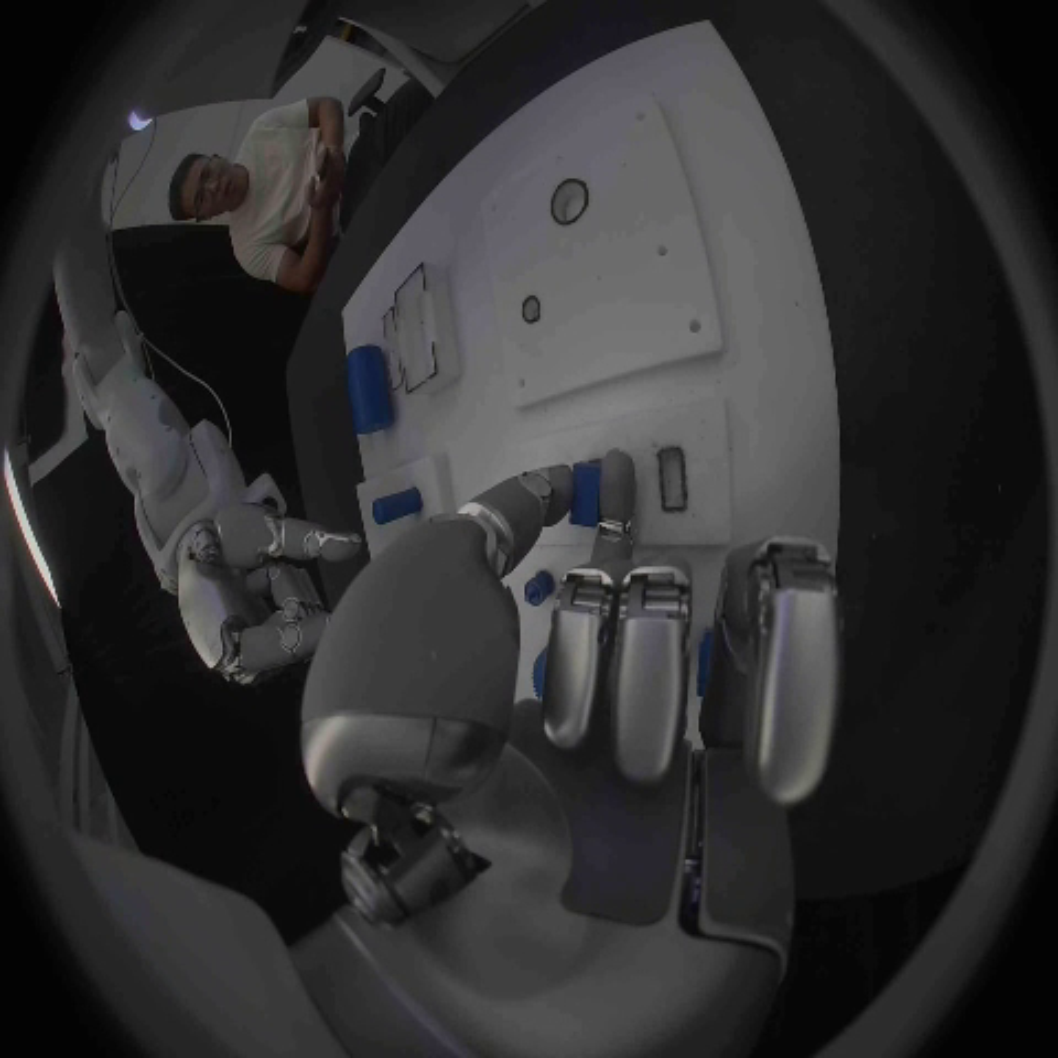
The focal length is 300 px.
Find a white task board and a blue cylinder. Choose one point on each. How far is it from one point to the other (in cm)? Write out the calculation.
White task board: pixel (622, 287), depth ≈ 11.2 cm
Blue cylinder: pixel (364, 364), depth ≈ 20.7 cm
Gap in the image plane ≈ 17.5 cm
Depth gap = 20.7 − 11.2 = 9.5 cm
Straight-line distance = √(gap in the image plane² + depth gap²) = √(17.5² + 9.5²) = 19.9 cm
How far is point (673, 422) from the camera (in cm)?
11.4
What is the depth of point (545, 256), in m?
0.128
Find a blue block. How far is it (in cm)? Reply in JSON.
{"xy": [585, 474], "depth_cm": 12.8}
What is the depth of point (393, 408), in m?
0.233
